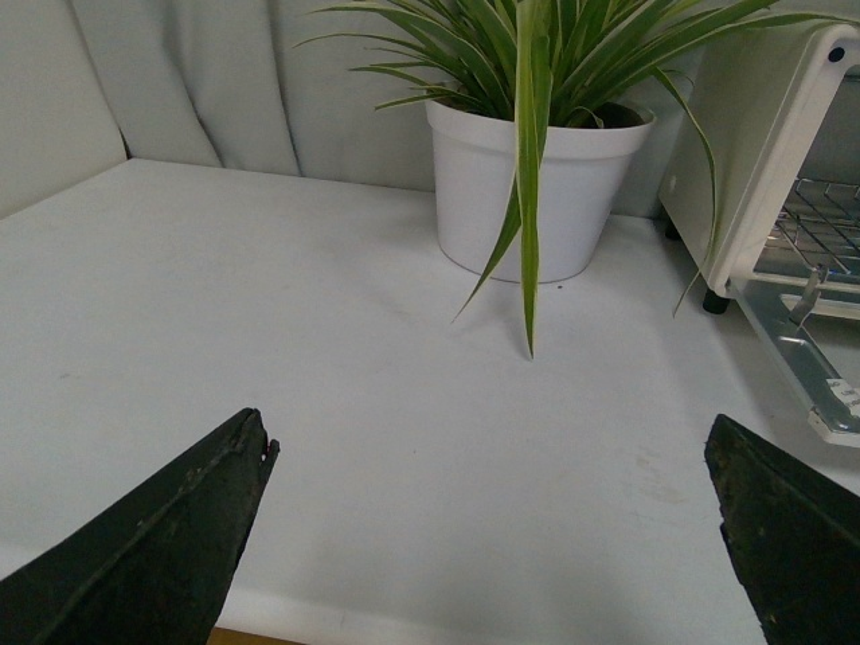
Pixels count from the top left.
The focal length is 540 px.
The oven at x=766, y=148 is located 35 cm from the end effector's fingertips.
